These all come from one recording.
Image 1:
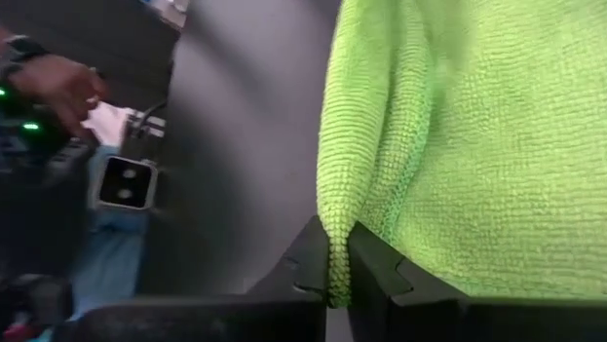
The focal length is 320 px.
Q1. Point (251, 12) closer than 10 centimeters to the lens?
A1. No

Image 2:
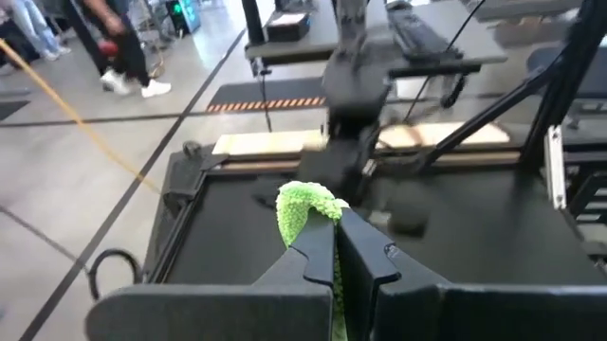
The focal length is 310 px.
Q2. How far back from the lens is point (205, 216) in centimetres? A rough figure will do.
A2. 65 centimeters

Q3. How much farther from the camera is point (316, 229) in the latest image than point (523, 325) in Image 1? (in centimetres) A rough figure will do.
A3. 5 centimeters

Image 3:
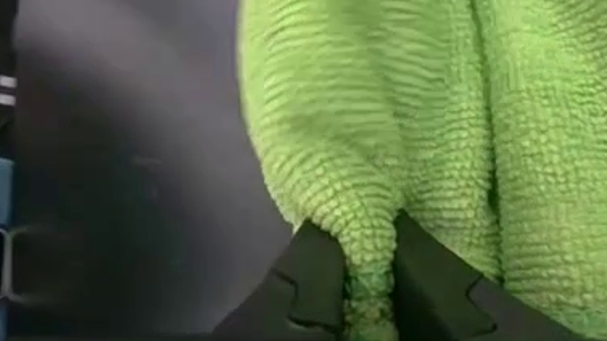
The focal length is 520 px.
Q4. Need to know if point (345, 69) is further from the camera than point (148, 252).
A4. No

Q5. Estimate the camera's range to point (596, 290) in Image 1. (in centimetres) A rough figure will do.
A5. 8 centimeters

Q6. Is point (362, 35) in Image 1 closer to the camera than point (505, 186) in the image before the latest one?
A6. Yes

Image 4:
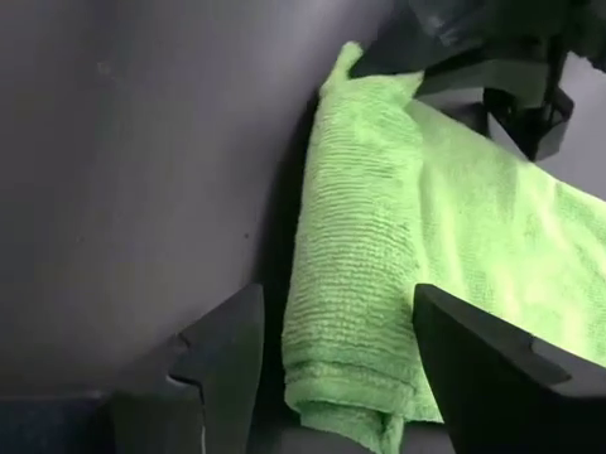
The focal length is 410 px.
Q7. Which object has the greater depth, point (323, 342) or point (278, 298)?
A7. Point (278, 298)

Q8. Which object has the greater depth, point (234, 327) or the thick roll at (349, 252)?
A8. The thick roll at (349, 252)

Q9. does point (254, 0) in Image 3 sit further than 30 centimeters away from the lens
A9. No

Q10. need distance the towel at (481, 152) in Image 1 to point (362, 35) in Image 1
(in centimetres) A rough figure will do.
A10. 6 centimeters

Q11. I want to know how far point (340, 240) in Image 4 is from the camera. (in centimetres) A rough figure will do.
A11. 12 centimeters

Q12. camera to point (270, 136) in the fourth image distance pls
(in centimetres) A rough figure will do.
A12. 18 centimeters

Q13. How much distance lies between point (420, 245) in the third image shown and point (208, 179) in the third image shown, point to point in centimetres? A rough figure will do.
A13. 13 centimeters

